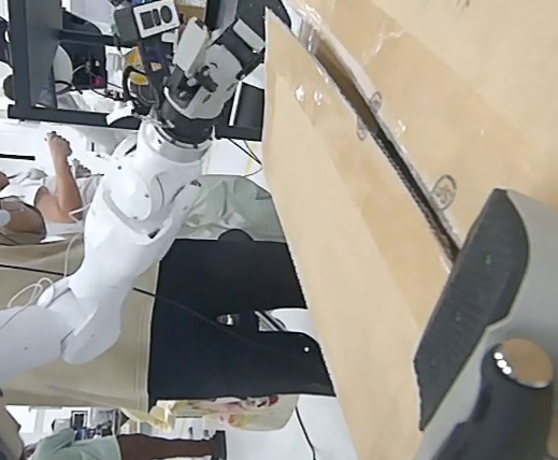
Of the point at <400, 89> and the point at <295, 391>, the more remote from the camera is the point at <295, 391>.
Looking through the camera, the point at <37, 277> is about 0.905 m away.
The z-distance from the camera to the point at <555, 435> is 0.081 m.
The point at <37, 277> and the point at <420, 292> are 0.888 m apart.
From the lens, the point at <276, 75> is about 0.288 m away.
